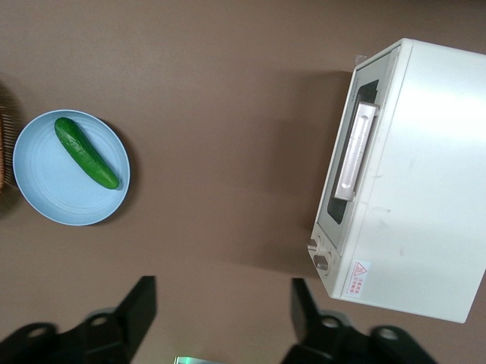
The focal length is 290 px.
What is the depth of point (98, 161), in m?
0.553
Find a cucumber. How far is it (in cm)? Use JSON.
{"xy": [86, 152], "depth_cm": 54.5}
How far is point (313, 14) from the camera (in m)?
0.538
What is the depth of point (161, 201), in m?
0.601
